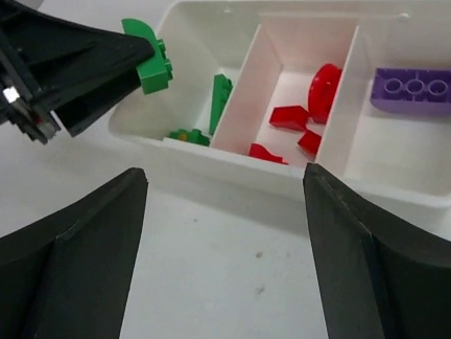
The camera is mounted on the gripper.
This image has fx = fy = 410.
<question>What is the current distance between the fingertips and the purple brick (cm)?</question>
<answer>22.1 cm</answer>
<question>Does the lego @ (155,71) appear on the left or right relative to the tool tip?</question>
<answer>Left</answer>
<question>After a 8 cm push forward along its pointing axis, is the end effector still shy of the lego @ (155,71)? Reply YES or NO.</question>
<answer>YES</answer>
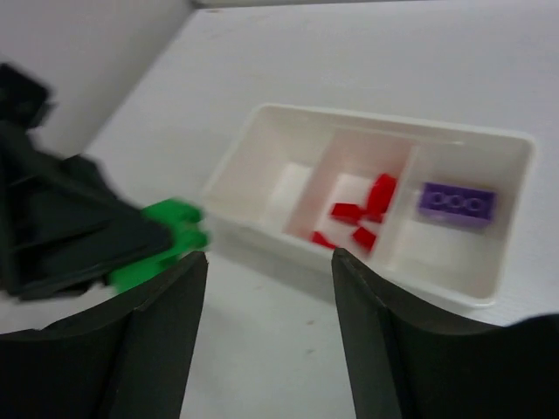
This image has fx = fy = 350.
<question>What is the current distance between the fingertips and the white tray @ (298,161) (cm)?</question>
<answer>29.8 cm</answer>
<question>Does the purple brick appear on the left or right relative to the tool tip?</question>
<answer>Right</answer>
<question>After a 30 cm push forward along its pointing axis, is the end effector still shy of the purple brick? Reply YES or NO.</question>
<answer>NO</answer>
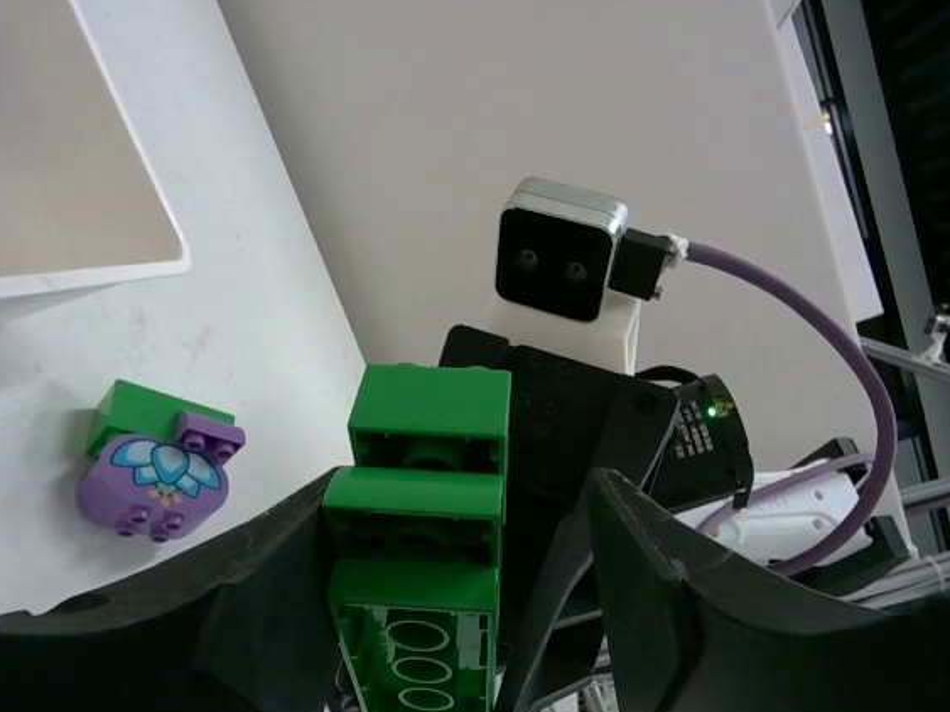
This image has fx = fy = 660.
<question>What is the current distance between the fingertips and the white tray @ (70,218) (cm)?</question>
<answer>27.2 cm</answer>
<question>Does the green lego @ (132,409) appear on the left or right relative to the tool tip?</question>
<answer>Left</answer>
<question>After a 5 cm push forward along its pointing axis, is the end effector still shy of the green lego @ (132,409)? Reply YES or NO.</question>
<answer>YES</answer>
